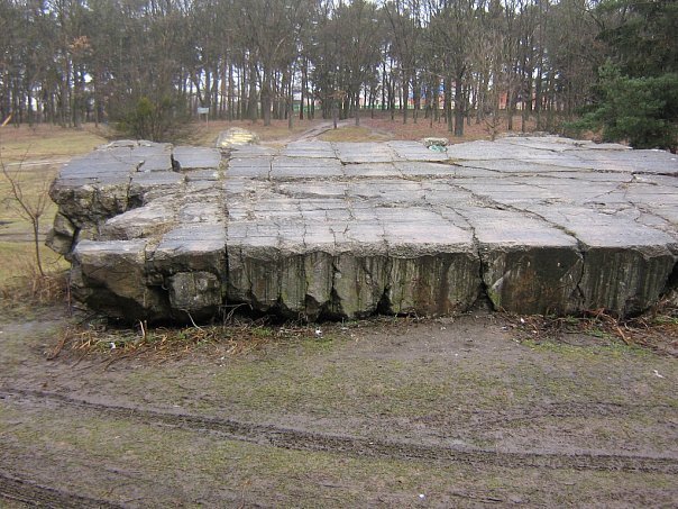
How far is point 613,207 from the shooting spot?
5.26 metres

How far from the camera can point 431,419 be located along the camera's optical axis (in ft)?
9.65

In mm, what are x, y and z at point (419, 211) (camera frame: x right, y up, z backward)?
(648, 344, -5020)

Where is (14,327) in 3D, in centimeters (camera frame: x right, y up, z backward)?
(-233, -52, -446)

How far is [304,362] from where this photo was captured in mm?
3545

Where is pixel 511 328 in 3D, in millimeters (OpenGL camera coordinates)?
(1092, -469, -3939)

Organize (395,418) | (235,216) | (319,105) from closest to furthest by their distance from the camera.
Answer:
(395,418)
(235,216)
(319,105)

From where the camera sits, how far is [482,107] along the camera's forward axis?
26688 mm

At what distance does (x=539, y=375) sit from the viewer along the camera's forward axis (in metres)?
3.33

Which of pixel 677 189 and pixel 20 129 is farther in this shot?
pixel 20 129

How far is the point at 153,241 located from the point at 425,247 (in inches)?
70.6

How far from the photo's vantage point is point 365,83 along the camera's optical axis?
50.7 meters

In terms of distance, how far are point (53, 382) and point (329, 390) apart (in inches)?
60.2

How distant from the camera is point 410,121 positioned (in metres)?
44.4

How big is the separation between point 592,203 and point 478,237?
1.76 m

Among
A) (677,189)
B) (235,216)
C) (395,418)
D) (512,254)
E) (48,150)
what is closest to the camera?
(395,418)

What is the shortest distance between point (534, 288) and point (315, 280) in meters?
1.43

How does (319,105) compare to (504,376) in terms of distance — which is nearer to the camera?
(504,376)

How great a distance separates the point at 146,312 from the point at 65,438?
125 centimetres

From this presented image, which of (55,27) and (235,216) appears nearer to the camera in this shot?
(235,216)

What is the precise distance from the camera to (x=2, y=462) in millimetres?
2662

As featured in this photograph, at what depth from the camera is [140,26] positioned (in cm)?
4619

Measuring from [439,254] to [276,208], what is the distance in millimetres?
1640
